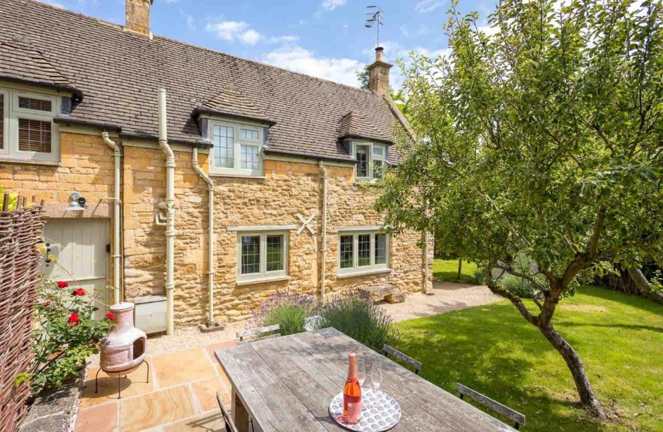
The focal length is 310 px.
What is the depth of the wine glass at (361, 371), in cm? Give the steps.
Endpoints: (361, 358), (362, 387)
Real span ≈ 26.2 cm
Apparent span = √((362 − 361)² + (387 − 358)²) = 29 px
Distance from the camera = focal length × real span / apparent span = 310 × 26.2 / 29 = 280.1 cm
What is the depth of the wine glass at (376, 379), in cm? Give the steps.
Endpoints: (376, 360), (376, 393)
Real span ≈ 30.5 cm
Apparent span = 393 − 360 = 33 px
Distance from the camera = focal length × real span / apparent span = 310 × 30.5 / 33 = 286.5 cm
